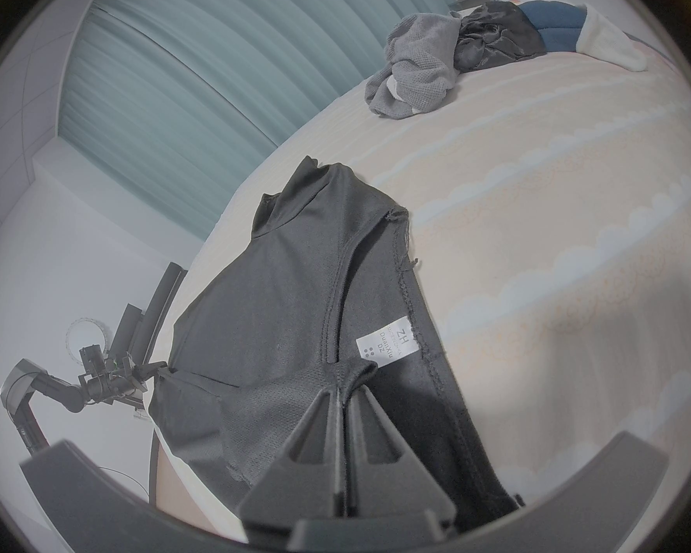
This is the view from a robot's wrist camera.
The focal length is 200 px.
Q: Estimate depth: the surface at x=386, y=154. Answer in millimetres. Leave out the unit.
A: 208
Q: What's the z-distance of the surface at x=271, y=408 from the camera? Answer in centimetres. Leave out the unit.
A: 11.0
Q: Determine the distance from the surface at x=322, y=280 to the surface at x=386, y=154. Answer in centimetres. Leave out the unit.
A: 16.4
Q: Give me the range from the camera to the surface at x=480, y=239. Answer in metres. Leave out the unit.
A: 0.100
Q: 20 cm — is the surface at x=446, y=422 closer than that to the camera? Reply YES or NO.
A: YES
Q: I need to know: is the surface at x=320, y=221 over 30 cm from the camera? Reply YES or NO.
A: NO
